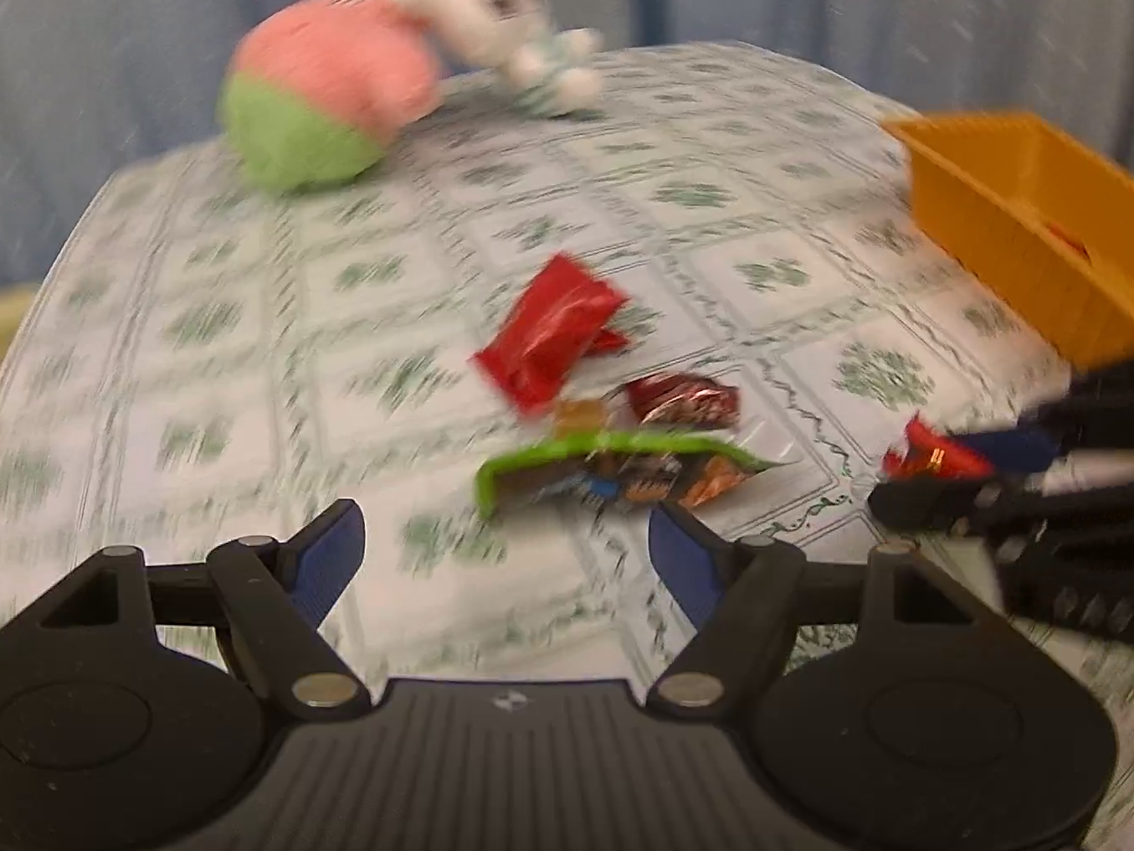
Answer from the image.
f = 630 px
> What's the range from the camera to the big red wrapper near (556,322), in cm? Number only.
25.0
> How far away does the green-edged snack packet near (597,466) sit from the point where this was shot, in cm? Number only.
19.9
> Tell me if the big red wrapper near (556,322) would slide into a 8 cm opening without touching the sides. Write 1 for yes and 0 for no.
1
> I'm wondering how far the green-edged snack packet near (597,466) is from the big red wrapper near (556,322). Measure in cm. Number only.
7.2
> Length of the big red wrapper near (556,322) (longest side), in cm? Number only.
6.2
